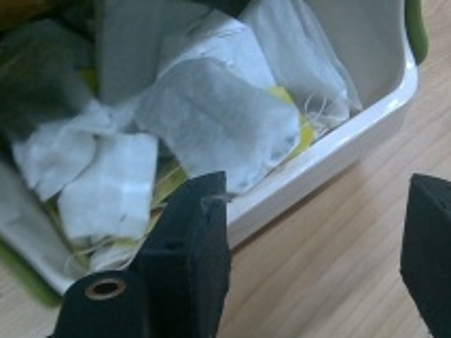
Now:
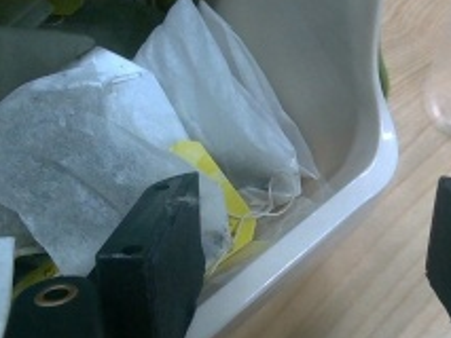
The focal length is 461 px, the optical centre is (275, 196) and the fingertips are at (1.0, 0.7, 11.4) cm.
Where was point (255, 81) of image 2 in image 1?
[318, 37]
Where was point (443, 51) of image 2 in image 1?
out of view
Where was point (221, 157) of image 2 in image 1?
[294, 89]
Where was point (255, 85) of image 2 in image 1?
[318, 40]
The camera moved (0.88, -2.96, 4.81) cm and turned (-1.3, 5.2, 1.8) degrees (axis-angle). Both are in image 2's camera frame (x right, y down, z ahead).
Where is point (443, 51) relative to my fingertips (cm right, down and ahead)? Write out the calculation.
Same point in image 1: out of view, so can't triangulate
Depth by eye ≈ 17.4 cm
Right of the camera = (x − centre x) × depth ÷ focal length = (443 − 275) × 17.4 ÷ 461 = 6.3 cm
Down from the camera = (y − centre y) × depth ÷ focal length = (51 − 196) × 17.4 ÷ 461 = -5.5 cm
From the fingertips = (right, down, depth) − fingertips = (6.3, -5.5, 17.4) − (1.0, 0.7, 11.4) = (5.3, -6.2, 6.0) cm
Would closing now pinch that exact spot? no
